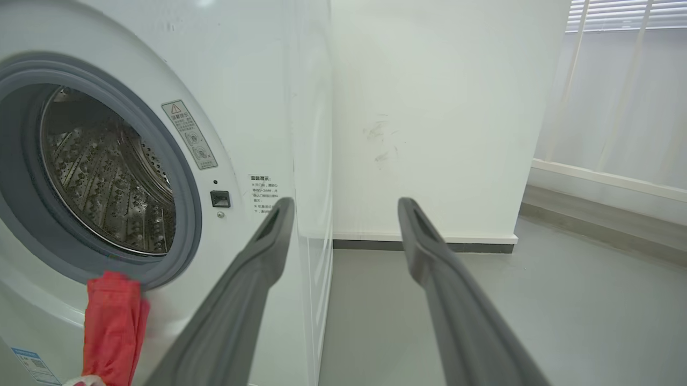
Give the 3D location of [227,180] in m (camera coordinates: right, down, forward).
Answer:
(-0.139, -0.012, 0.321)

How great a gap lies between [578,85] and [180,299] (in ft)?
5.646

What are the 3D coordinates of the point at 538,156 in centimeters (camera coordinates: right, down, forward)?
(103.7, -17.5, 137.1)

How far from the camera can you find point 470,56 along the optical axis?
78.2 centimetres

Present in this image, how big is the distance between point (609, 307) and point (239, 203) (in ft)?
3.583

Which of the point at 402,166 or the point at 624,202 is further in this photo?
the point at 624,202

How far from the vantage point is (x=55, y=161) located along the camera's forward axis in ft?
1.640

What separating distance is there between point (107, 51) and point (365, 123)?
69.5 cm

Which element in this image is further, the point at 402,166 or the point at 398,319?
the point at 402,166

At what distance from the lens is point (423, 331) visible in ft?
2.326

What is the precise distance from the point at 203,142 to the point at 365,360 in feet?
2.003

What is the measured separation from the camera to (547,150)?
1353mm

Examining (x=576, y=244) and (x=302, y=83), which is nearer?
(x=302, y=83)

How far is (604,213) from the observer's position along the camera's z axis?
1206 millimetres

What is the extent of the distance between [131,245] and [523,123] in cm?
109.7

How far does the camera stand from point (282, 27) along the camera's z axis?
0.790 ft

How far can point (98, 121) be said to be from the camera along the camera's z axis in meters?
0.610

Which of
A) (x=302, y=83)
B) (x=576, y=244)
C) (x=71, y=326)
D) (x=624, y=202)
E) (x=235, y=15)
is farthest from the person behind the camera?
(x=624, y=202)

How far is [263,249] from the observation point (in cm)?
8.2

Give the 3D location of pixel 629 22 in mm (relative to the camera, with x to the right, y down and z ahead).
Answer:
(1228, -713, 1036)

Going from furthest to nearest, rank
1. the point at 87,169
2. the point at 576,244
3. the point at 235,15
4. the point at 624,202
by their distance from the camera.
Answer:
1. the point at 624,202
2. the point at 576,244
3. the point at 87,169
4. the point at 235,15

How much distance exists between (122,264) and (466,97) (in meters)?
0.956

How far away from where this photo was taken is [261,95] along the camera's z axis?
26.3cm
